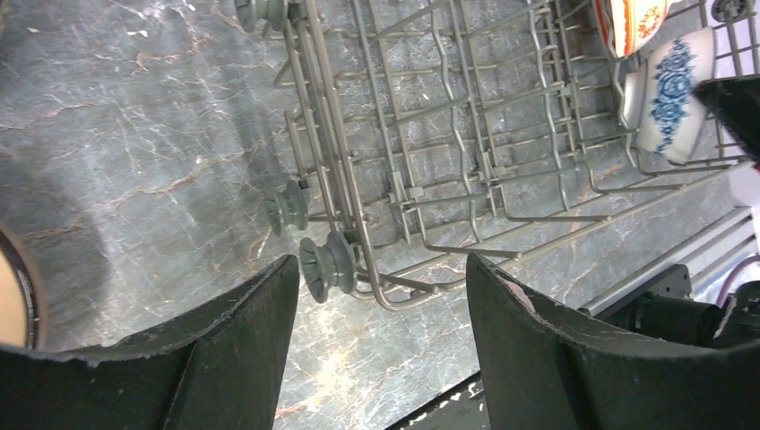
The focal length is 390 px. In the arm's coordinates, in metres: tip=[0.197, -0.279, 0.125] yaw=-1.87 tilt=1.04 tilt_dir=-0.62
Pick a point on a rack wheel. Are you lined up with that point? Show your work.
Rack wheel: pixel (328, 262)
Where the gripper would land if lowered straight down: (360, 262)
Gap right in the picture ~ -0.013 m
Gap up in the picture ~ 0.000 m
Picture right, in the arm's axes = (cos(yaw), sin(yaw)) = (cos(-1.87), sin(-1.87)) = (-0.295, -0.956)
Picture up, in the arm's axes = (-sin(yaw), cos(yaw)) = (0.956, -0.295)
Move = gap right * picture right + gap up * picture up = -0.013 * (-0.295, -0.956) + 0.000 * (0.956, -0.295) = (0.004, 0.012) m
New position = tip + move = (0.197, -0.279) + (0.004, 0.012) = (0.201, -0.267) m
Length of the move = sqrt(0.004**2 + 0.012**2) = 0.013 m
Lined up (within 0.02 m)? 0.013 < 0.02, so yes
